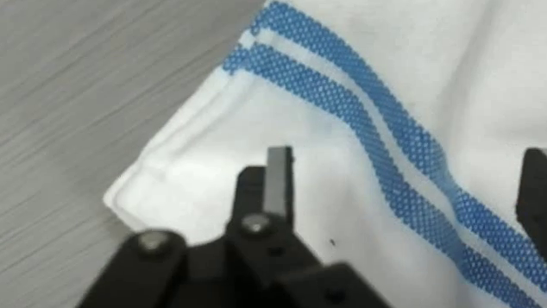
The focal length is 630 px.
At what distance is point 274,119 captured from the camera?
0.649 feet

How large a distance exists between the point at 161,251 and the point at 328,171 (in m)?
0.095

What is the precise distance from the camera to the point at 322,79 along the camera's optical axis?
190 millimetres

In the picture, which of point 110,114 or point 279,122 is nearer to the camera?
point 279,122

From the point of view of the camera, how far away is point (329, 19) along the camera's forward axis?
18.6cm

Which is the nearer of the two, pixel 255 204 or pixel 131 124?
pixel 255 204

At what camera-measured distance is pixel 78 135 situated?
0.235 m

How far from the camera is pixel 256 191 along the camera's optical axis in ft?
0.473

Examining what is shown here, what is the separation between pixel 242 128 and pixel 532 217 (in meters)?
0.089

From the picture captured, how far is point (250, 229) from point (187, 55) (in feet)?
0.363

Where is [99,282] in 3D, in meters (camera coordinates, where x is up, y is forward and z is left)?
(-0.021, 0.106, 0.028)

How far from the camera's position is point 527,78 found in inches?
7.30

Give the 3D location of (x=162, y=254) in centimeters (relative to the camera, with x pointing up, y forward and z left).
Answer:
(-1.8, 11.3, 1.9)

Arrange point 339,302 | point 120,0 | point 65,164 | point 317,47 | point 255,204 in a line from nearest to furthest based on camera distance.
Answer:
1. point 339,302
2. point 255,204
3. point 317,47
4. point 120,0
5. point 65,164

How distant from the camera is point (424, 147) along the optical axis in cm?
19.3

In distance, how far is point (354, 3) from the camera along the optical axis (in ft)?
0.604
